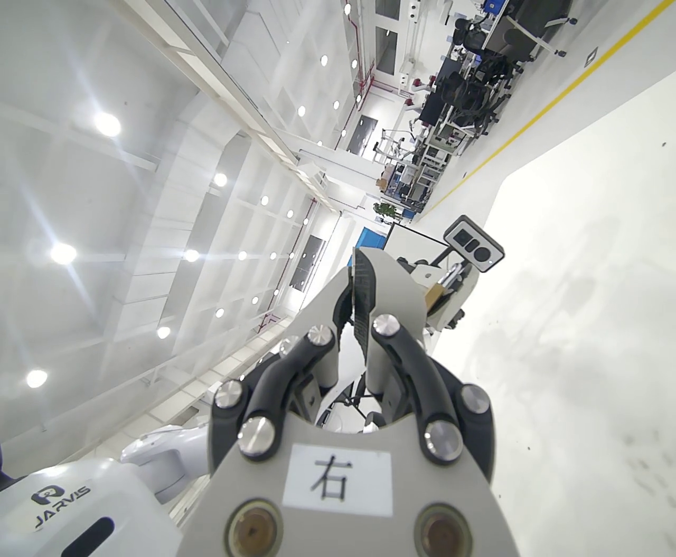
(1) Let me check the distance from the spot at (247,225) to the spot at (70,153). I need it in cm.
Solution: 295 cm
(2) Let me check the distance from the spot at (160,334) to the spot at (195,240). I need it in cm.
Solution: 173 cm
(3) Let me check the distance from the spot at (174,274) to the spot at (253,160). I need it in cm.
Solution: 242 cm
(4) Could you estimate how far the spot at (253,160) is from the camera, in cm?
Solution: 460 cm
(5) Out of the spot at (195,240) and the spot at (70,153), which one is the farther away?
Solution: the spot at (195,240)
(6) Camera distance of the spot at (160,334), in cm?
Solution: 418 cm
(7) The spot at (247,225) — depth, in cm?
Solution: 512 cm
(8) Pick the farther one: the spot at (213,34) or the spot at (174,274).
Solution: the spot at (174,274)
